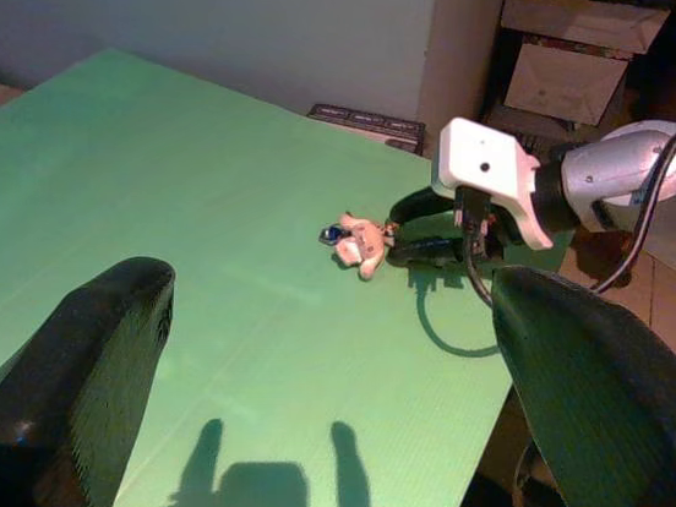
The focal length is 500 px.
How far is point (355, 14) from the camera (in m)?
0.467
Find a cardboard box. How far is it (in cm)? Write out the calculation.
Pixel: (565, 81)
Edges: (516, 67), (615, 91)
Size in the image = √((615 - 516)² + (91 - 67)²) = 102 px
Physical size ≈ 17.1 cm
Depth = focal length · physical size / size in the image = 500 · 17.1 / 102 = 83.8 cm
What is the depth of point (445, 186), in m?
0.300
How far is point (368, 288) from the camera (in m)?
0.390
